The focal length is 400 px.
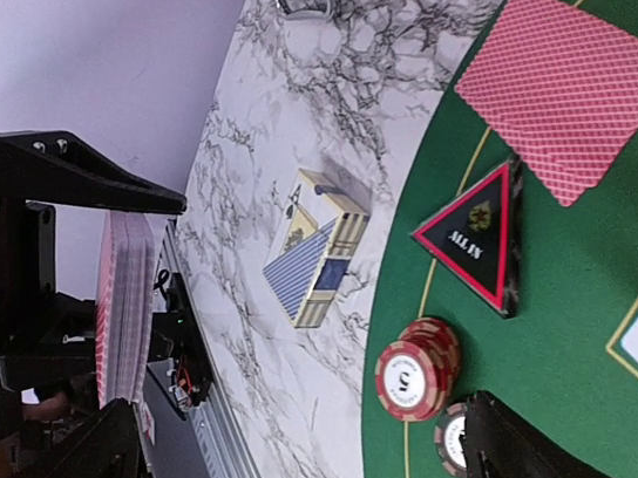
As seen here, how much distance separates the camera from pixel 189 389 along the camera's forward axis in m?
0.458

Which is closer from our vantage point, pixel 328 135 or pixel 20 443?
pixel 328 135

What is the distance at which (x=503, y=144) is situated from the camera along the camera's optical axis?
0.169 m

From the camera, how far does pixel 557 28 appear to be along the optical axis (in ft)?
0.463

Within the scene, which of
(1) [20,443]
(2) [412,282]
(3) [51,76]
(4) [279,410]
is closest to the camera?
(2) [412,282]

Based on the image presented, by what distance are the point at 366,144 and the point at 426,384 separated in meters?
0.151

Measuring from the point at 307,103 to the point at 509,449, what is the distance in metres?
0.288

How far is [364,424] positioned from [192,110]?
1.625ft

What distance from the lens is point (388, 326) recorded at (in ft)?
0.725

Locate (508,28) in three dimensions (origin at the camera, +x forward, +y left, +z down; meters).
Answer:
(0.162, -0.093, -0.100)

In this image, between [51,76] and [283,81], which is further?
[51,76]

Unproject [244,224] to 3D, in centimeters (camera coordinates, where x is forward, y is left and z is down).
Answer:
(39.1, 7.3, -1.4)

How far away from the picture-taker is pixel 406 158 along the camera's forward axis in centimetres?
22.2

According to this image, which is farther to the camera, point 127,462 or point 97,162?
point 97,162

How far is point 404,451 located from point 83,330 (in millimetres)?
180

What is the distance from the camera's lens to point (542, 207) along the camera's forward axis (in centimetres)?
15.1

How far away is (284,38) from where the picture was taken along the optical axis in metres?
0.358

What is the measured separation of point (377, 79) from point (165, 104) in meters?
0.399

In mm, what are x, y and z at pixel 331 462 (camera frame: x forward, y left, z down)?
(252, -10, 155)

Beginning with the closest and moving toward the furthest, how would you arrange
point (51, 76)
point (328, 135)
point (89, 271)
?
1. point (328, 135)
2. point (51, 76)
3. point (89, 271)

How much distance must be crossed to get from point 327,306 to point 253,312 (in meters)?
0.114

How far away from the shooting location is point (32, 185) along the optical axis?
0.116 metres

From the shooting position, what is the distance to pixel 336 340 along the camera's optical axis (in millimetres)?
261
